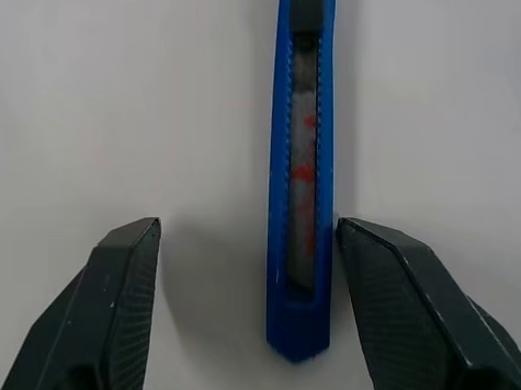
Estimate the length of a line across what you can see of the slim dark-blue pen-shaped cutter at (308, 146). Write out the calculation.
Actual size: about 1.4 cm
Opposite edges: (271, 145), (332, 147)
Size in pixels = sqrt((332 - 271)^2 + (147 - 145)^2) = 61 px
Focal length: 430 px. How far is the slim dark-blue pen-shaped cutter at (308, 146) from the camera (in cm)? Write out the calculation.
Depth = focal length * actual size / size in pixels = 430 * 1.4 / 61 = 9.9 cm
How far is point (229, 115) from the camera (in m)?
0.112
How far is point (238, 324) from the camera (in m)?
0.102
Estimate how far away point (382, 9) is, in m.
0.113
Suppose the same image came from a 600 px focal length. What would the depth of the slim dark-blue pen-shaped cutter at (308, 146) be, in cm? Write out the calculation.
Depth = focal length * actual size / size in pixels = 600 * 1.4 / 61 = 13.8 cm
